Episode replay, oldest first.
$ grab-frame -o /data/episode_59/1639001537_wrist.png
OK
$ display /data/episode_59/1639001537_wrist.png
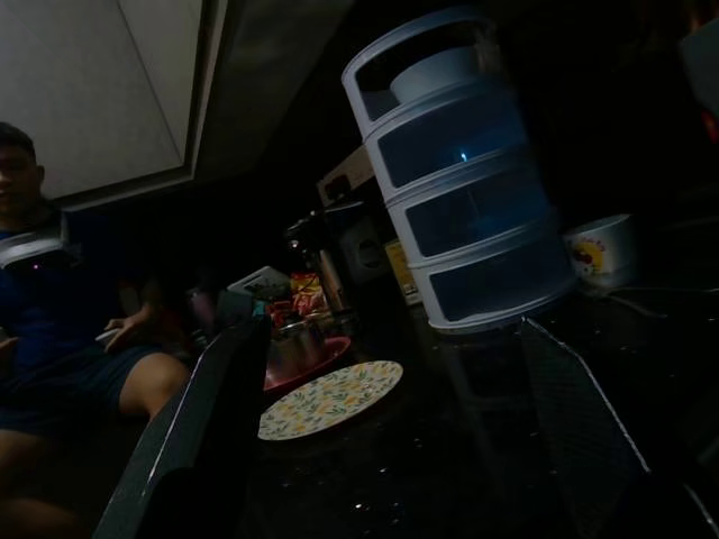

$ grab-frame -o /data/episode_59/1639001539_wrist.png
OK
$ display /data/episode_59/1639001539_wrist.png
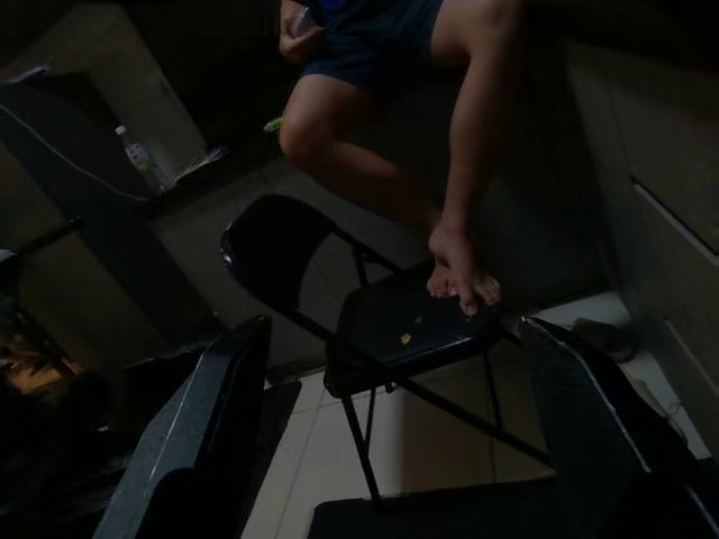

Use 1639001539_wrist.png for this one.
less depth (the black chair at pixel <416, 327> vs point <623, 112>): Point <623, 112>
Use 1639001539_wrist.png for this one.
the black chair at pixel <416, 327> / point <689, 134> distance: 58.1 centimetres
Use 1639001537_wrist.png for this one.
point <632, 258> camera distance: 56.9 centimetres
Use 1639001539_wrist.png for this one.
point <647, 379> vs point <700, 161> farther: Point <647, 379>
